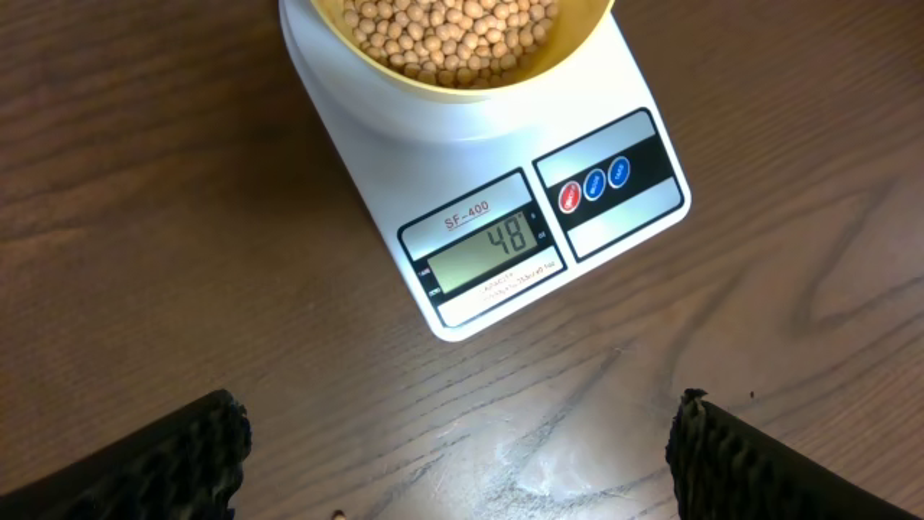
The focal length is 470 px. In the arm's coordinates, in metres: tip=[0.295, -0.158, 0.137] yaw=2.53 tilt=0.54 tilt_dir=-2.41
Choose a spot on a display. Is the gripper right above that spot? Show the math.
Display: pixel (506, 239)
Spot straight below the gripper: (424, 347)
Gap right in the image ~ 0.038 m
Gap up in the image ~ 0.054 m
Image right, in the arm's axes = (cos(yaw), sin(yaw)) = (cos(2.53), sin(2.53)) = (-0.819, 0.574)
Image up, in the arm's axes = (-sin(yaw), cos(yaw)) = (-0.574, -0.819)
Move = gap right * image right + gap up * image up = 0.038 * (-0.819, 0.574) + 0.054 * (-0.574, -0.819) = (-0.062, -0.022) m
New position = tip + move = (0.295, -0.158) + (-0.062, -0.022) = (0.233, -0.180) m
Length of the move = sqrt((-0.062)**2 + (-0.022)**2) = 0.066 m
Lined up (within 0.02 m)? 0.066 >= 0.02, so no
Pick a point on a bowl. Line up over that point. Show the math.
Bowl: pixel (566, 41)
Spot straight below the gripper: (424, 347)
Gap right in the image ~ 0.050 m
Gap up in the image ~ 0.125 m
Image right, in the arm's axes = (cos(yaw), sin(yaw)) = (cos(2.53), sin(2.53)) = (-0.819, 0.574)
Image up, in the arm's axes = (-sin(yaw), cos(yaw)) = (-0.574, -0.819)
Move = gap right * image right + gap up * image up = 0.050 * (-0.819, 0.574) + 0.125 * (-0.574, -0.819) = (-0.113, -0.074) m
New position = tip + move = (0.295, -0.158) + (-0.113, -0.074) = (0.182, -0.232) m
Length of the move = sqrt((-0.113)**2 + (-0.074)**2) = 0.135 m
Lined up before the move (within 0.02 m)? 0.135 >= 0.02, so no
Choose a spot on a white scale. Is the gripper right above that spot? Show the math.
White scale: pixel (521, 182)
Spot straight below the gripper: (424, 347)
Gap right in the image ~ 0.045 m
Gap up in the image ~ 0.080 m
Image right, in the arm's axes = (cos(yaw), sin(yaw)) = (cos(2.53), sin(2.53)) = (-0.819, 0.574)
Image up, in the arm's axes = (-sin(yaw), cos(yaw)) = (-0.574, -0.819)
Move = gap right * image right + gap up * image up = 0.045 * (-0.819, 0.574) + 0.080 * (-0.574, -0.819) = (-0.083, -0.040) m
New position = tip + move = (0.295, -0.158) + (-0.083, -0.040) = (0.212, -0.198) m
Length of the move = sqrt((-0.083)**2 + (-0.040)**2) = 0.092 m
Lined up (within 0.02 m)? 0.092 >= 0.02, so no
